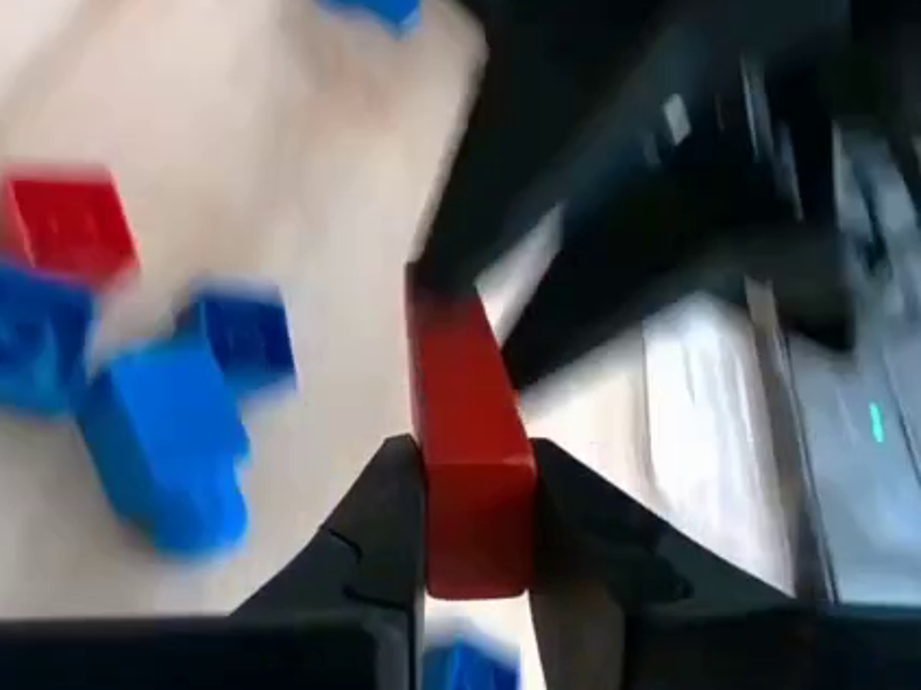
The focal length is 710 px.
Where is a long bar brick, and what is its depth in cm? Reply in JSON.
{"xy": [462, 445], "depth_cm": 9.1}
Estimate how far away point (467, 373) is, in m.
0.108
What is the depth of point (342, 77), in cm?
35.4
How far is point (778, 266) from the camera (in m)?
0.144
